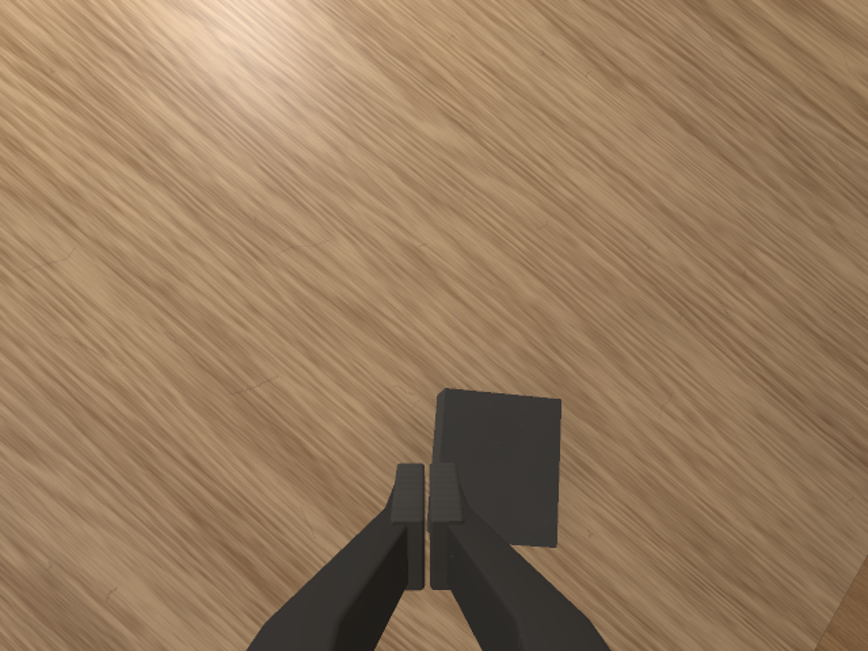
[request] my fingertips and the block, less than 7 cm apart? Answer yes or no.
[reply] no
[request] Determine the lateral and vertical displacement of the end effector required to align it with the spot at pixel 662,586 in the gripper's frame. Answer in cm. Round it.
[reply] 12 cm right; 12 cm down
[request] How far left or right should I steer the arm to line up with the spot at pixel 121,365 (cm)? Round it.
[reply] 15 cm left
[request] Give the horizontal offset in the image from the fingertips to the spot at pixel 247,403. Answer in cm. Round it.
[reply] 9 cm left
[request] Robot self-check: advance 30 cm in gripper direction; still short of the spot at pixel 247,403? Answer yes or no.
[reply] no
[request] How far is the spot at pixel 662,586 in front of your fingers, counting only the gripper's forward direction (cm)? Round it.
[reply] around 15 cm
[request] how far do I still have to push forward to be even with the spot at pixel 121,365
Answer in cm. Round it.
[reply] around 16 cm
